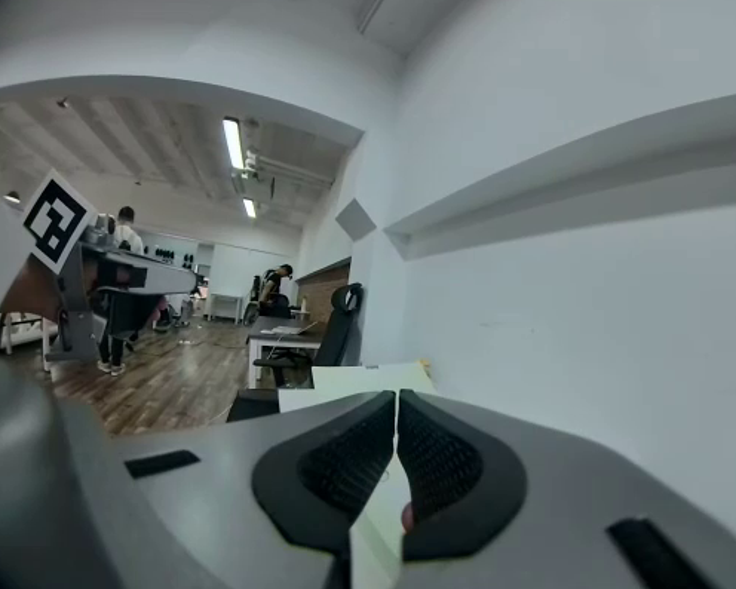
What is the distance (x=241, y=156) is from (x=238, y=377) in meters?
2.954

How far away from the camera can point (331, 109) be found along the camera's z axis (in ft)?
3.763

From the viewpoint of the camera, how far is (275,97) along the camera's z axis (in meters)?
1.027

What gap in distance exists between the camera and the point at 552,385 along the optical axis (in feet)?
1.480

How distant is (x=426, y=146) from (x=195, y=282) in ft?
21.677

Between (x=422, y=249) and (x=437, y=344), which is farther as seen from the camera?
(x=422, y=249)

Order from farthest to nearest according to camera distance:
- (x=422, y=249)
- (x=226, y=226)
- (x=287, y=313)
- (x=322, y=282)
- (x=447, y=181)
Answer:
(x=226, y=226), (x=322, y=282), (x=287, y=313), (x=422, y=249), (x=447, y=181)

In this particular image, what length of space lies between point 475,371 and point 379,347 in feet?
1.857

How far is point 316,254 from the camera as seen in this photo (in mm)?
3305

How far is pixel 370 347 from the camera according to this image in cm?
115.9

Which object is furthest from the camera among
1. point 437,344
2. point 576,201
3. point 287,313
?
point 287,313

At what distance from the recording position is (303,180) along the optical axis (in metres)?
3.374

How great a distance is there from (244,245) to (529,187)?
6.472 m

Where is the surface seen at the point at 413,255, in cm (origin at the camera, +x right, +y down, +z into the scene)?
(23.8, -20.5, 115.9)

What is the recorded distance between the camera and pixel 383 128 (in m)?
1.211

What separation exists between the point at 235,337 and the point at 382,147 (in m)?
4.364

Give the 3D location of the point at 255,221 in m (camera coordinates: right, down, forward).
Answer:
(-3.086, -1.925, 5.757)

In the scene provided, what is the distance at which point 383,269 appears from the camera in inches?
46.92

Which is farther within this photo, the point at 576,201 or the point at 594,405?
the point at 576,201

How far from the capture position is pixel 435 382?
88.2cm

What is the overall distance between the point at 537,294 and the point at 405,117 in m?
1.256

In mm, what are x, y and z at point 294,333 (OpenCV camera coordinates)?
(-584, 306, 1769)

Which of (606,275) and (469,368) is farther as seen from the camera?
(469,368)
